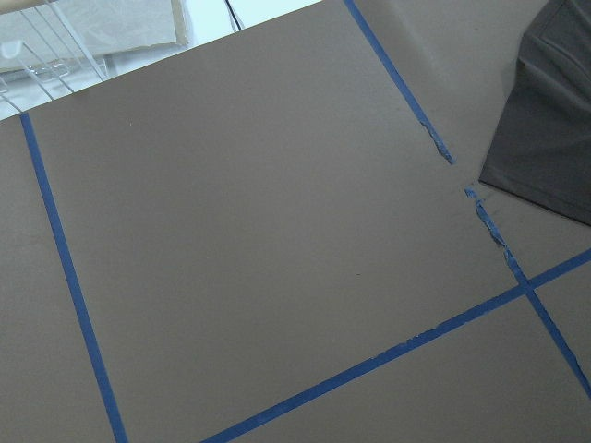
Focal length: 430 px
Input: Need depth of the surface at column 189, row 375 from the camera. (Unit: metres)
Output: The depth is 0.401 m.
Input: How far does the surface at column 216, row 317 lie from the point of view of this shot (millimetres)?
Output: It's about 416 mm away.
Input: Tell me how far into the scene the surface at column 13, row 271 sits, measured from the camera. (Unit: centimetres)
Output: Approximately 42.9 cm.
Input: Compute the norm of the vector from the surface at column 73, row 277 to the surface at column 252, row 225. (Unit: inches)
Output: That's roughly 7.3 in.
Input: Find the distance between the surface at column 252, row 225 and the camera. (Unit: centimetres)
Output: Depth: 44.3 cm.
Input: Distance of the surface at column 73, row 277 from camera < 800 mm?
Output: Yes.
